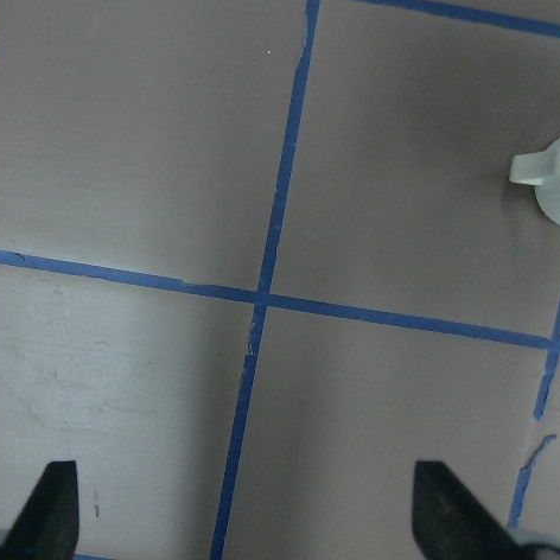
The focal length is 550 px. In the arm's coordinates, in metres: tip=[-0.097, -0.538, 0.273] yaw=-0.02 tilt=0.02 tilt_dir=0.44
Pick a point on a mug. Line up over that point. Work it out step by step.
Mug: at (559, 197)
Spot straight below the gripper: (209, 315)
Error right in the image ~ 0.276 m
Error up in the image ~ 0.090 m
Image right, in the arm's axes = (cos(yaw), sin(yaw)) = (cos(-0.02), sin(-0.02)) = (1.000, -0.020)
Image up, in the arm's axes = (-sin(yaw), cos(yaw)) = (0.020, 1.000)
Move = error right * image right + error up * image up = 0.276 * (1.000, -0.020) + 0.090 * (0.020, 1.000) = (0.278, 0.084) m
New position = tip + move = (-0.097, -0.538) + (0.278, 0.084) = (0.181, -0.454) m
Length of the move = sqrt(0.278**2 + 0.084**2) = 0.290 m
Lined up already (within 0.02 m)? 0.290 >= 0.02, so no
